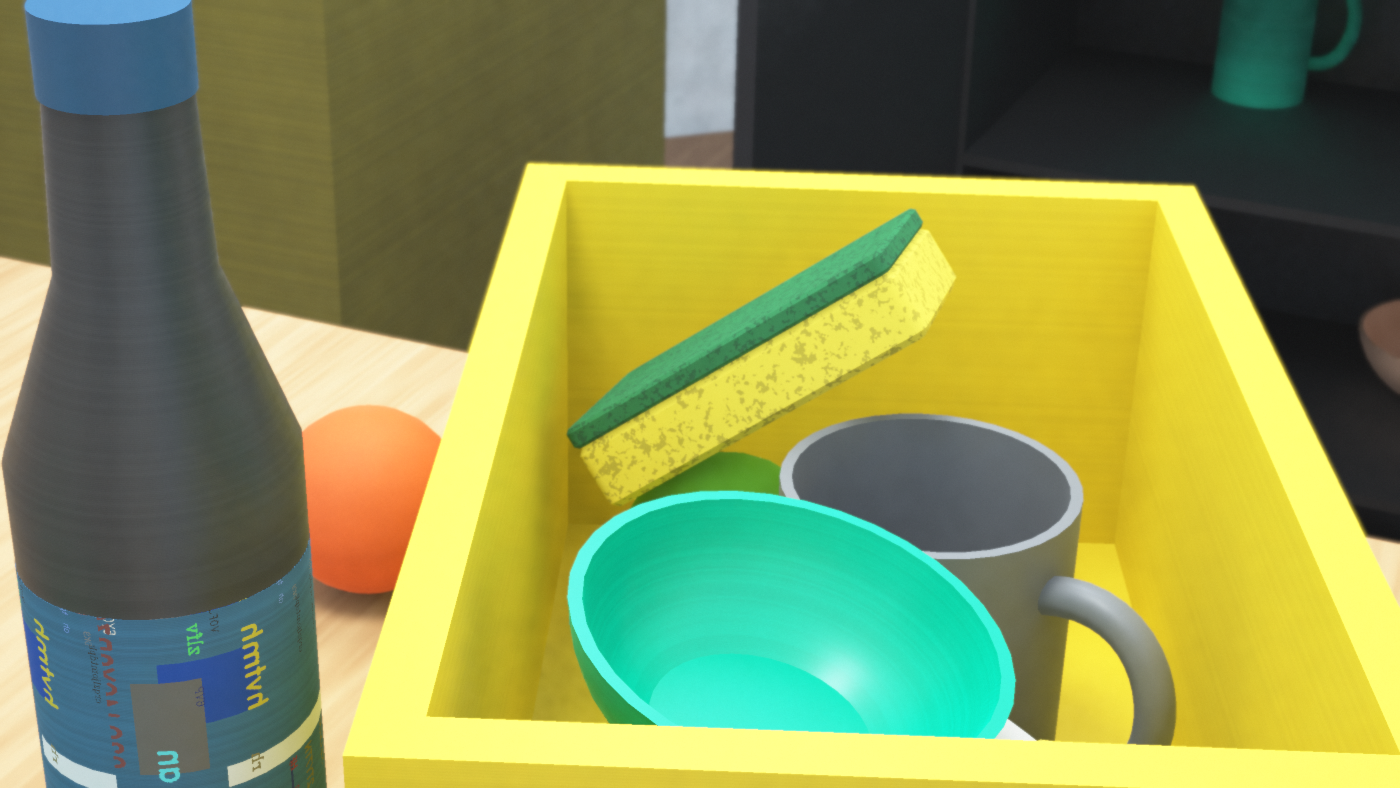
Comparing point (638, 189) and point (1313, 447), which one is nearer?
point (1313, 447)

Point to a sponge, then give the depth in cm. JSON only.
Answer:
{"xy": [765, 359], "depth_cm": 55.0}

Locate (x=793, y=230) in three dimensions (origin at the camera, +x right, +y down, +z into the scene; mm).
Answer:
(28, -49, 632)

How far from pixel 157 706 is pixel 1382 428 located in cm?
128.5

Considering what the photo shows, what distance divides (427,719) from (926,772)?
9.0 cm

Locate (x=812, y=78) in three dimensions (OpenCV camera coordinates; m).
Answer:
(0.068, -0.192, 1.287)

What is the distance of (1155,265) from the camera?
24.58 inches

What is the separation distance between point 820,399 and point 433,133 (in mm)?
986

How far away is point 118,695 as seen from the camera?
426 millimetres

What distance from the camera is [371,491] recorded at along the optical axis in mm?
612

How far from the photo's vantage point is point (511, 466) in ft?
1.665

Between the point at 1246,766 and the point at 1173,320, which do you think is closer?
the point at 1246,766

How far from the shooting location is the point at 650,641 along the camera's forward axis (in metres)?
0.463

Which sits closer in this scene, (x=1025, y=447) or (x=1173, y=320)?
(x=1025, y=447)

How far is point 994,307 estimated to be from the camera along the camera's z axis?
2.104ft

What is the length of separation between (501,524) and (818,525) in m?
0.074

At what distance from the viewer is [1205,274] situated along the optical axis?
575 mm

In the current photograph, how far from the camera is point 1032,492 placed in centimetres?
55.0
